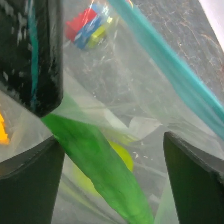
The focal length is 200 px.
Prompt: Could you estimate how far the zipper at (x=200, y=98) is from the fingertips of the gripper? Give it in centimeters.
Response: Estimated at 36.2 cm.

